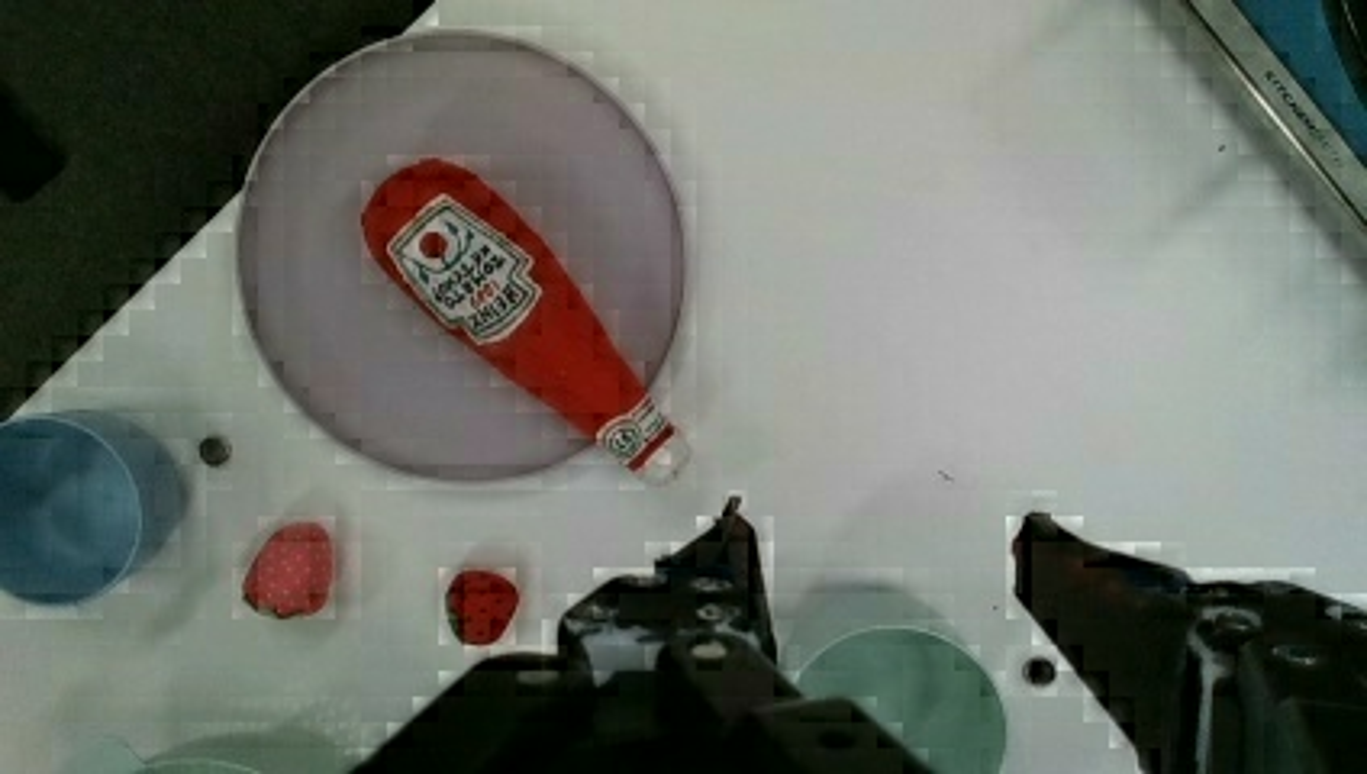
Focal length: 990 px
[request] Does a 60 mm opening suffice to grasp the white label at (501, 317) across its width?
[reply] No
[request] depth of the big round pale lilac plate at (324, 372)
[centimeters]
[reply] 54.9 cm
